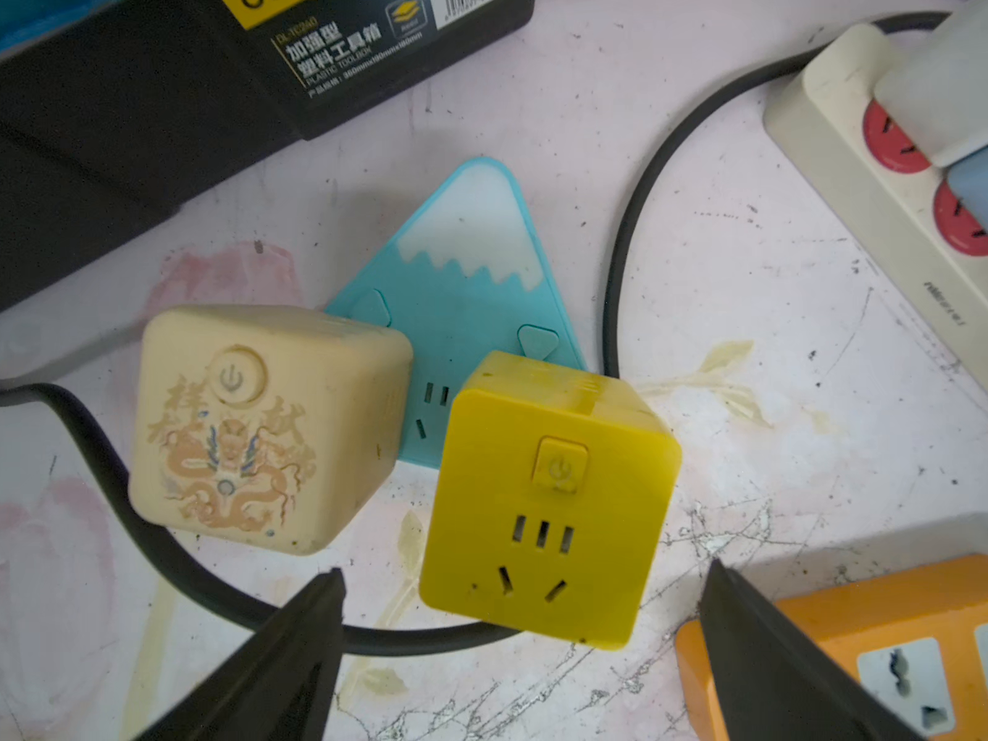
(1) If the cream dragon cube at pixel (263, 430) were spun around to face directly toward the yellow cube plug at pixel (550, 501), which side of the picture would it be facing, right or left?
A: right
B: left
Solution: A
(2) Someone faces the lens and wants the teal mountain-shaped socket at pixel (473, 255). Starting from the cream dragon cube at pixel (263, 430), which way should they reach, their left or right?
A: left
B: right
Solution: A
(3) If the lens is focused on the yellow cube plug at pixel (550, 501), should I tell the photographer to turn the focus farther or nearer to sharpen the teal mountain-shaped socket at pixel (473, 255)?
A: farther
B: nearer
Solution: A
